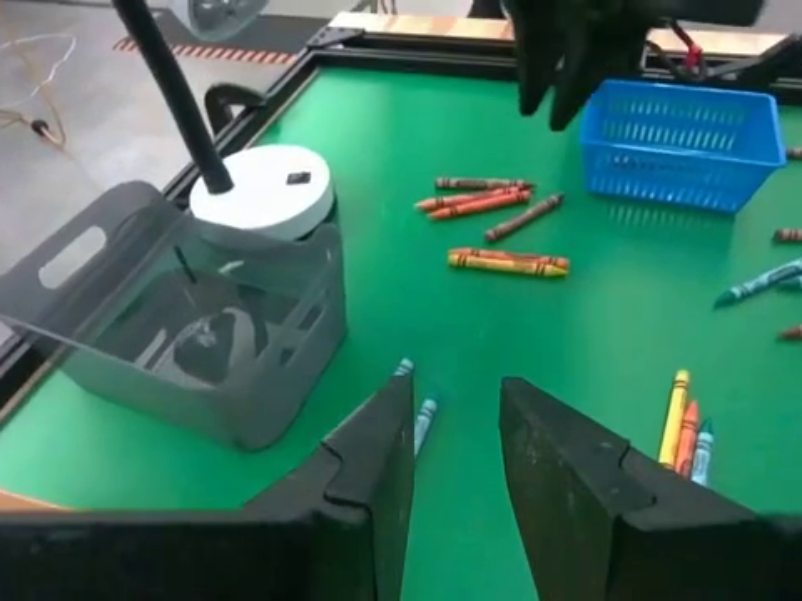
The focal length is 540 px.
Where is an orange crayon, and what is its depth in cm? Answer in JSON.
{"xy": [689, 431], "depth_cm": 31.5}
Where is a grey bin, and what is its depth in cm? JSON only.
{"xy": [187, 324], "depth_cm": 41.2}
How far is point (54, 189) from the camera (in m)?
2.121
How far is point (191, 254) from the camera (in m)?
0.445
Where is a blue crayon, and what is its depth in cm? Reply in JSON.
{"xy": [796, 267], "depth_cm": 39.5}
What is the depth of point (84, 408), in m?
0.369
